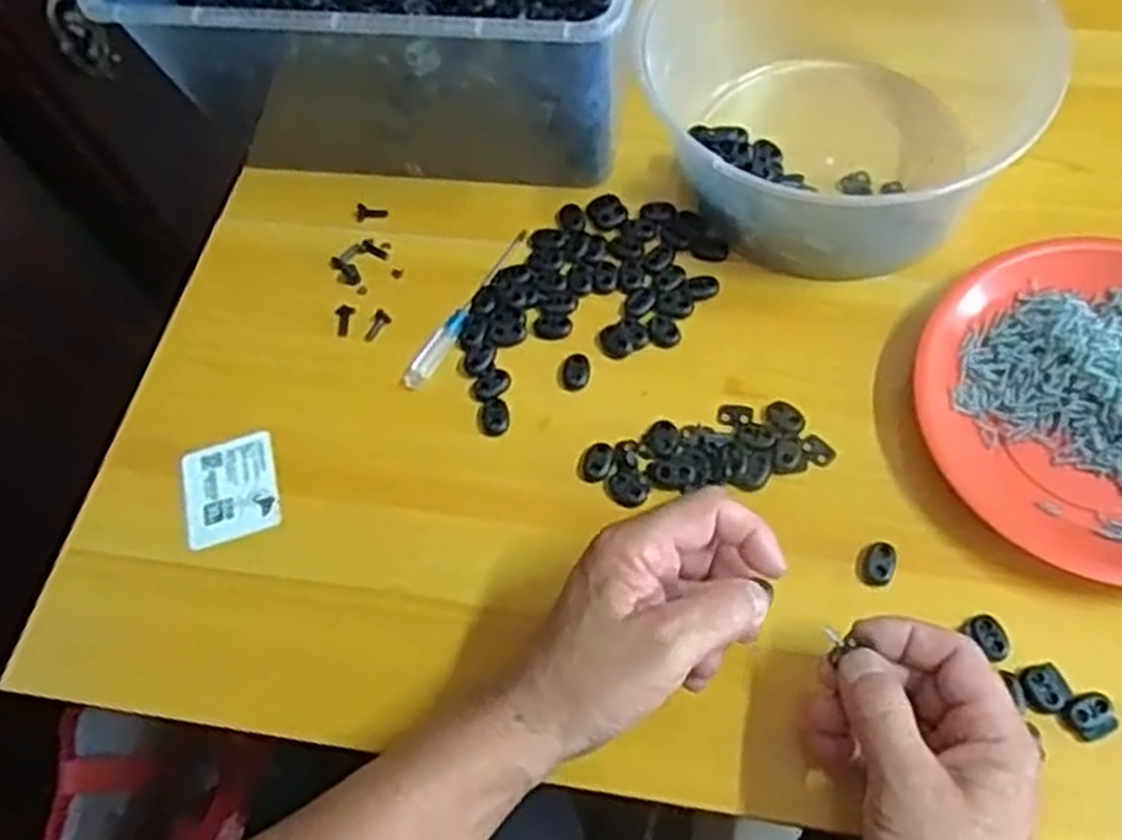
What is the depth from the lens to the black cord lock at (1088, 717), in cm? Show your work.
Edges: (1057, 717), (1118, 717)
Physical size parallel to the image plane ≈ 2.7 cm
Size in the image = 1118 − 1057 = 61 px
Focal length ≈ 980 px
Distance from the camera = focal length × physical size ÷ size in the image = 980 × 2.7 ÷ 61 = 43.4 cm
